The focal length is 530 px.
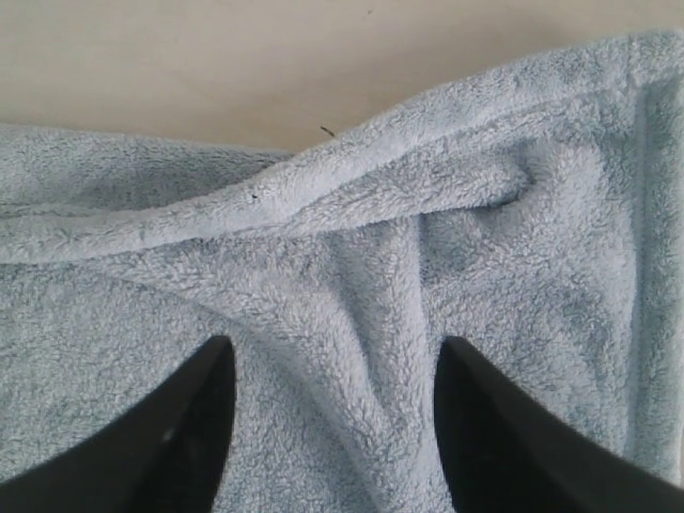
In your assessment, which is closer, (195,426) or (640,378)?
(195,426)

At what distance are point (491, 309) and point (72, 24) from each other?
23.4cm

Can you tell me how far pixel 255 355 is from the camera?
22.8cm

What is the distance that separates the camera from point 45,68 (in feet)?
0.828

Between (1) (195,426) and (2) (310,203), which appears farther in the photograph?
(2) (310,203)

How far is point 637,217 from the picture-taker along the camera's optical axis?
21.6cm

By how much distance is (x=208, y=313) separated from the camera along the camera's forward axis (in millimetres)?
230

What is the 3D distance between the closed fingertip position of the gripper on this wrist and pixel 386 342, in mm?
102

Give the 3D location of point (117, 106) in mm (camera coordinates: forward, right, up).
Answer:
(246, -104, 60)

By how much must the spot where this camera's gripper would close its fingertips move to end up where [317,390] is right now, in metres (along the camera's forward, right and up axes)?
(0.100, -0.009, -0.033)

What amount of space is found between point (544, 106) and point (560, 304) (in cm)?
8.4

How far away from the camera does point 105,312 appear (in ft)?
0.773

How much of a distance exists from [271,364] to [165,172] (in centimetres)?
9.8

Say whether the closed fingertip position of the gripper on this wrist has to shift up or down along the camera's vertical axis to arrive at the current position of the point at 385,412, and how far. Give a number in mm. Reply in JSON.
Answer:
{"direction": "down", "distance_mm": 39}

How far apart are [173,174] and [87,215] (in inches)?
1.62

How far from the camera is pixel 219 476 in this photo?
10.5 cm

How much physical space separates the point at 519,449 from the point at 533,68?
0.192m

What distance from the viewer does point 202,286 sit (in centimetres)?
23.0

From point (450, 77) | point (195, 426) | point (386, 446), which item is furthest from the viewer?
point (450, 77)

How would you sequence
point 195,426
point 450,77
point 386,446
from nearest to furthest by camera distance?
point 195,426 < point 386,446 < point 450,77

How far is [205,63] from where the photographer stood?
0.801 ft

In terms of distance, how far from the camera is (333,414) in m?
0.213

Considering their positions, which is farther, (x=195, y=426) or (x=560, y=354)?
(x=560, y=354)

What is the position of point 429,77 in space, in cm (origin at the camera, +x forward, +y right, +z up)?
(23.4, 3.9, 7.0)

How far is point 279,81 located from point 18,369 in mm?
173

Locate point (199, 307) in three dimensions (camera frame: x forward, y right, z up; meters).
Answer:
(0.231, -0.062, -0.031)

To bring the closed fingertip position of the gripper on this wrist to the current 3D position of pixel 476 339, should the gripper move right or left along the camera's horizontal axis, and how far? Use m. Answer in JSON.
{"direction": "right", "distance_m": 0.056}
